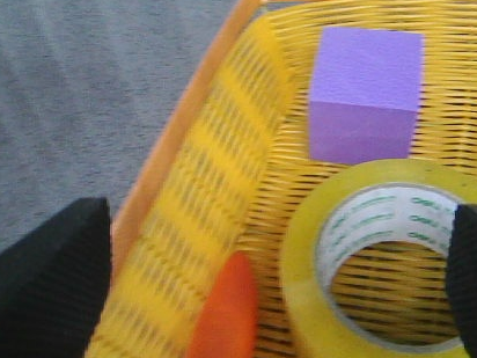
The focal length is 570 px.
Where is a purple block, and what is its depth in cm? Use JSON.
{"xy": [367, 79], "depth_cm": 31.9}
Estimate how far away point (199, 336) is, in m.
0.26
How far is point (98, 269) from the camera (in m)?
0.11
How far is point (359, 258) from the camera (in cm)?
31.0
